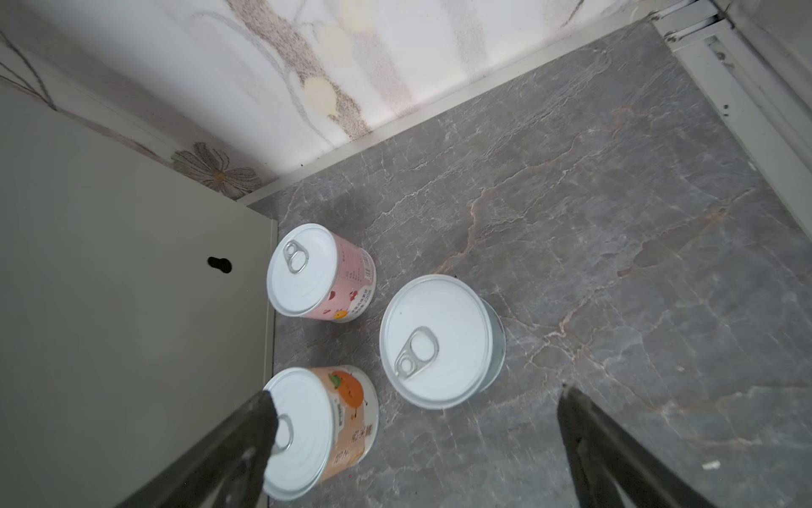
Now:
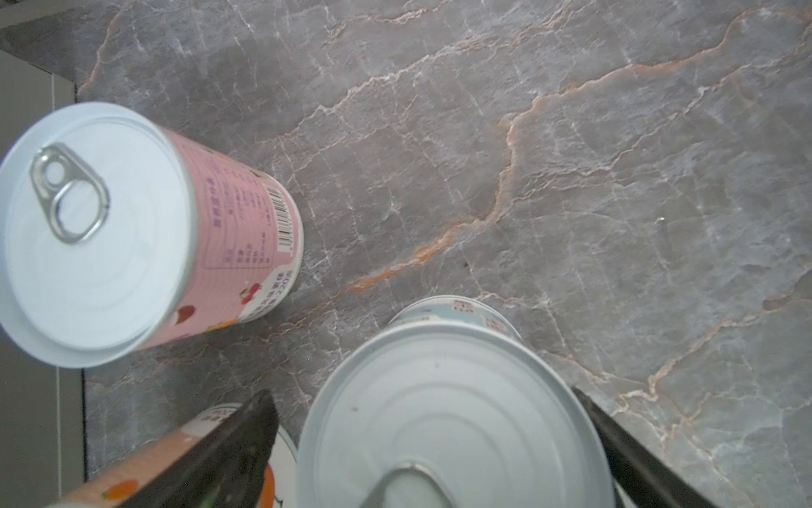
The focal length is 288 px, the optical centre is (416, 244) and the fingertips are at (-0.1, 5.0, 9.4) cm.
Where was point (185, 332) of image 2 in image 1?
[330, 307]
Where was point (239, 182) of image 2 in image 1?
[350, 247]
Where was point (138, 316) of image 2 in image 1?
[316, 296]
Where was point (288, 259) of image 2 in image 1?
[369, 283]
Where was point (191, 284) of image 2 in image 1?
[335, 282]
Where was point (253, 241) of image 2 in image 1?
[355, 270]
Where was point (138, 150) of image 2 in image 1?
[319, 238]
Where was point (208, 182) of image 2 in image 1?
[341, 245]
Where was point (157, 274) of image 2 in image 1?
[324, 279]
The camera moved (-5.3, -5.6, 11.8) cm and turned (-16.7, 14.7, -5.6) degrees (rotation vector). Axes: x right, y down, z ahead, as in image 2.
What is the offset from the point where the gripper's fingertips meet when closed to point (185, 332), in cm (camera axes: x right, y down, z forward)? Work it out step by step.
In image 1: (330, 307)
Lens distortion: small
Corrected for the turn = (330, 307) rotated by (16.7, -14.7, 5.6) degrees = (241, 211)
Shift in y = 211 - 332 = -121 px
Pixels from centre = 211 - 244 = -33 px
Depth = (focal length × move down - pixels from centre × move ahead) / shift = (288 × (-5.6) - (-33) × 11.8) / (-121) = (-1612.8 - (-389.4)) / (-121) = -1223.4 / (-121) = 10.1 cm
Right of the camera ≈ -8.2 cm
Down from the camera ≈ 2.9 cm
Offset = (right, down, depth) - fingertips = (-8.2, 2.9, 10.1) - (-0.1, 5.0, 9.4) = (-8.1, -2.1, 0.7) cm
Is that point where the fingertips would close? no
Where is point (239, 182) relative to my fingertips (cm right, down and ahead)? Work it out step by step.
In image 1: (350, 247)
Lens distortion: small, but non-square pixels can throw off triangulation
Depth by eye ≈ 10.8 cm
Right of the camera = (x - centre x) × depth / focal length = (239 - 416) × 10.8 / 288 = -6.6 cm
Down from the camera = (y - centre y) × depth / focal length = (182 - 244) × 10.8 / 288 = -2.3 cm
Offset = (right, down, depth) - fingertips = (-6.6, -2.3, 10.8) - (-0.1, 5.0, 9.4) = (-6.5, -7.3, 1.4) cm
Is that point where the fingertips would close? no
